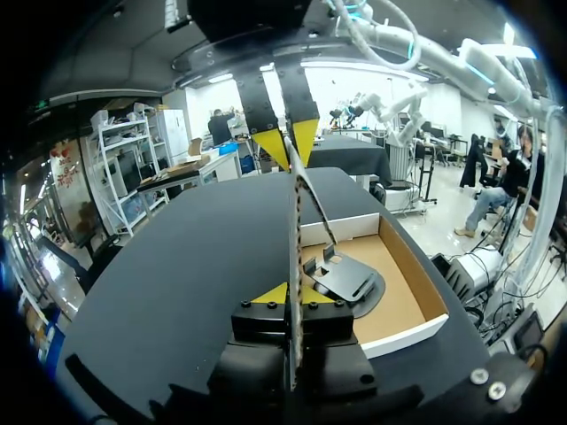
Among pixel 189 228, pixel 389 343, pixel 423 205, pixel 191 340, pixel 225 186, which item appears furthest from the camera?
pixel 423 205

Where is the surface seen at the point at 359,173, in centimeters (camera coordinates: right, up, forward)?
(46.0, 31.4, 119.0)

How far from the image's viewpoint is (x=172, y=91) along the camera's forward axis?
2955mm

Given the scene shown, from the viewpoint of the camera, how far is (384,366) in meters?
0.122

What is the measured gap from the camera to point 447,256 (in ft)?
3.611

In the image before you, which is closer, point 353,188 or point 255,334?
point 255,334

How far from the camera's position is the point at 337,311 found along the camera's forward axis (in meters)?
0.080

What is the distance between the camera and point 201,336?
0.570 ft

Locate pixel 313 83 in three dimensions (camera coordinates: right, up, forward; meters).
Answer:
(0.501, 3.159, 3.497)

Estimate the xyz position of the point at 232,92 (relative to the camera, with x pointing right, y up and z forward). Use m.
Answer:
(-1.436, 3.083, 3.615)

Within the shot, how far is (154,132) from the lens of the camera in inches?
100.55

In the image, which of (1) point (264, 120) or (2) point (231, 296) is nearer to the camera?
(1) point (264, 120)

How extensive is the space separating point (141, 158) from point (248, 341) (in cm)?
366.6

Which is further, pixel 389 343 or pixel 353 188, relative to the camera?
pixel 353 188

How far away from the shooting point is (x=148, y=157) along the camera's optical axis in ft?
8.263

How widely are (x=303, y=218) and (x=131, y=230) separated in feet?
9.854

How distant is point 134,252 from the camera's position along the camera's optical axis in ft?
1.134

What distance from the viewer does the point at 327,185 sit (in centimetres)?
55.1

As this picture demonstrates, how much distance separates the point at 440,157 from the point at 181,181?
502.3 centimetres

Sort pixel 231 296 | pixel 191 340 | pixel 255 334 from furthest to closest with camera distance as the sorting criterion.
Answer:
pixel 231 296 > pixel 191 340 > pixel 255 334

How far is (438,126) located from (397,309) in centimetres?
553.3

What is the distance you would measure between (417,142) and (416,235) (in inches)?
38.00

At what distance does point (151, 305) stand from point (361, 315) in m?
0.308
